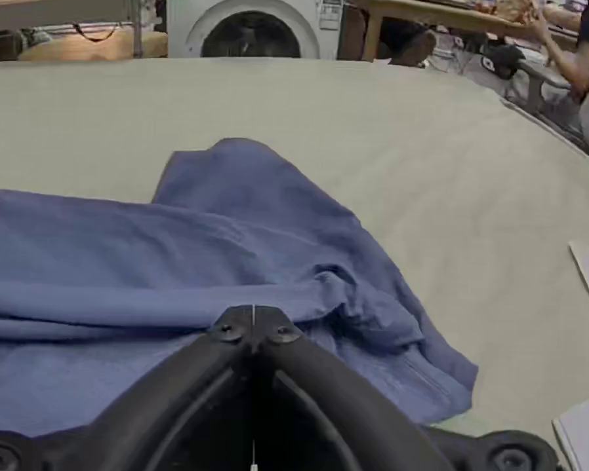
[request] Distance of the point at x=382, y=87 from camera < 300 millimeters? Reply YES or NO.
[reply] NO
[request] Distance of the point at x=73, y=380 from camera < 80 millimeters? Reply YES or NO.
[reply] NO
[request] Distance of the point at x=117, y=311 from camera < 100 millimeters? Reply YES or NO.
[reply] NO
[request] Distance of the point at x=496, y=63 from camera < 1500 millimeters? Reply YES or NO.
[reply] NO
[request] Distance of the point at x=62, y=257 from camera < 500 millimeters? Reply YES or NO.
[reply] YES
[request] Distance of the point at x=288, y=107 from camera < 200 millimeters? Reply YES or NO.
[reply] NO
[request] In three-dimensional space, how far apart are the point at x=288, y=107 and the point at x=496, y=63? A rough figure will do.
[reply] 3766 millimeters
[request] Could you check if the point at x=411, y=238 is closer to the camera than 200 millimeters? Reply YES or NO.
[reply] NO
